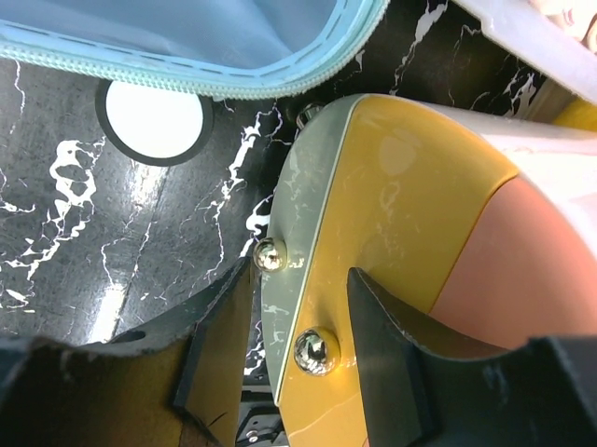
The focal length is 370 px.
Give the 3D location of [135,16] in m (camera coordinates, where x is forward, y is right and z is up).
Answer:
(0.129, -0.060, 0.076)

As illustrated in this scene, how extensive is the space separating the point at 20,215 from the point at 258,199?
0.153 m

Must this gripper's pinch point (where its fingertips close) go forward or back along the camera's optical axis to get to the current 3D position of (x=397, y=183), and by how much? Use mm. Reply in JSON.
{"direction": "back", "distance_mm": 21}

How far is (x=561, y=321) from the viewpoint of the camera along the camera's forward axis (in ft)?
0.268

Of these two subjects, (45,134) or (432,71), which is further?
(432,71)

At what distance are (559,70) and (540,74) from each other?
6.26 inches

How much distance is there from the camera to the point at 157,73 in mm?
107

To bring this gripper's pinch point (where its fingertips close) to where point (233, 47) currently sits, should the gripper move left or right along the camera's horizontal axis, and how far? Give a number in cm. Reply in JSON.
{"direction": "left", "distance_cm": 2.3}

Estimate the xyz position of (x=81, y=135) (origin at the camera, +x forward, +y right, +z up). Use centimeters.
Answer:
(21.4, -13.0, 5.5)

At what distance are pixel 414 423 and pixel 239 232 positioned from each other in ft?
0.771

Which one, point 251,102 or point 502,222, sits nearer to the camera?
point 502,222

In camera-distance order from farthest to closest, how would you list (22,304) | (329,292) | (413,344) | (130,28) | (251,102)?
(22,304) → (251,102) → (329,292) → (130,28) → (413,344)

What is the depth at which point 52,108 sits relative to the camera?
0.202 metres

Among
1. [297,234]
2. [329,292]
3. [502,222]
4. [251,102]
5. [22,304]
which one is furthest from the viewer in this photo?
[22,304]

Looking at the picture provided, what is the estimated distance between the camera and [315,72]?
117mm

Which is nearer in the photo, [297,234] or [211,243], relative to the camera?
[297,234]

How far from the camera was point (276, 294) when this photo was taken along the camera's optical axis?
0.233m

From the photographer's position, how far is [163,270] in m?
0.282

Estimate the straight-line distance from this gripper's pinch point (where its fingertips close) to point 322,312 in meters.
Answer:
0.041

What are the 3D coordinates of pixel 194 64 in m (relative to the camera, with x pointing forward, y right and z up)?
(0.116, -0.034, 0.052)

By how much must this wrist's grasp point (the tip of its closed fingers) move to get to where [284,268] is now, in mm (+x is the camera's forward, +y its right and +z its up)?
(74, -9, -6)

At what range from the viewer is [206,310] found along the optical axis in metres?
0.096

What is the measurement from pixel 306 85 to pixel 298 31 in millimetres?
27

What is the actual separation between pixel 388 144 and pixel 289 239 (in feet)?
0.324

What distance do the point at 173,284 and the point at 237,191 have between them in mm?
95

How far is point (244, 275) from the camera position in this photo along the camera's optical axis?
0.438ft

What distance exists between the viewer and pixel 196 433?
0.076 m
